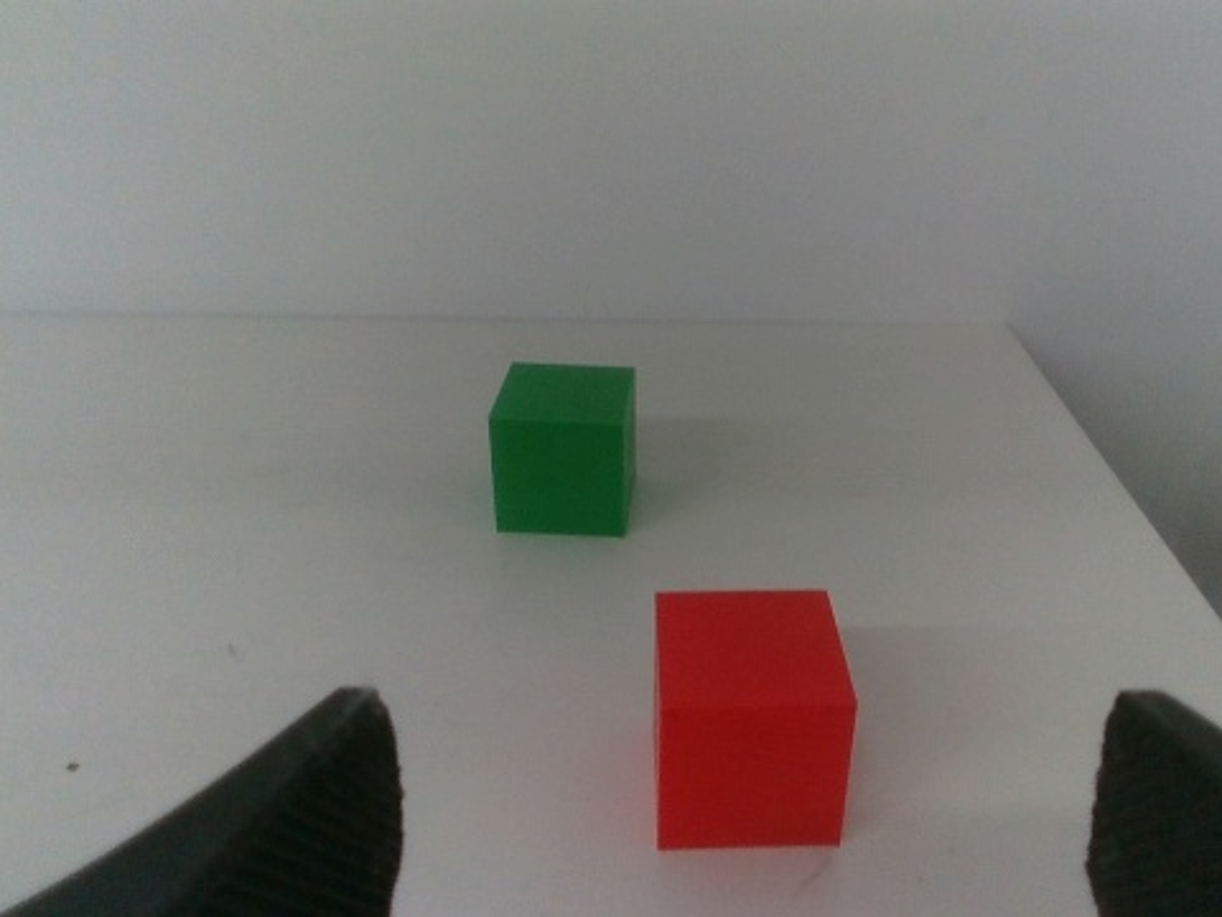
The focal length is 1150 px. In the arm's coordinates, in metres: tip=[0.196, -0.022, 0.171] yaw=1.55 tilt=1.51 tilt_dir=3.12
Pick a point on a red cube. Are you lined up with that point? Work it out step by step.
Red cube: at (752, 719)
Spot straight below the gripper: below the picture
Gap right in the picture ≈ 0.009 m
Gap up in the picture ≈ 0.142 m
Picture right, in the arm's axes = (cos(yaw), sin(yaw)) = (cos(1.55), sin(1.55)) = (0.021, 1.000)
Picture up, in the arm's axes = (-sin(yaw), cos(yaw)) = (-1.000, 0.021)
Move = gap right × picture right + gap up × picture up = 0.009 × (0.021, 1.000) + 0.142 × (-1.000, 0.021) = (-0.142, 0.012) m
New position = tip + move = (0.196, -0.022) + (-0.142, 0.012) = (0.054, -0.010) m
Distance to move = √((-0.142)² + 0.012²) = 0.143 m
Lined up (within 0.02 m)? 0.143 ≥ 0.02, so no
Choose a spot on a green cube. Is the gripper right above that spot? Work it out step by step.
Green cube: at (563, 447)
Spot straight below the gripper: below the picture
Gap right in the picture ≈ -0.054 m
Gap up in the picture ≈ 0.299 m
Picture right, in the arm's axes = (cos(yaw), sin(yaw)) = (cos(1.55), sin(1.55)) = (0.021, 1.000)
Picture up, in the arm's axes = (-sin(yaw), cos(yaw)) = (-1.000, 0.021)
Move = gap right × picture right + gap up × picture up = -0.054 × (0.021, 1.000) + 0.299 × (-1.000, 0.021) = (-0.300, -0.048) m
New position = tip + move = (0.196, -0.022) + (-0.300, -0.048) = (-0.104, -0.070) m
Distance to move = √((-0.300)² + (-0.048)²) = 0.304 m
Lined up (within 0.02 m)? 0.304 ≥ 0.02, so no
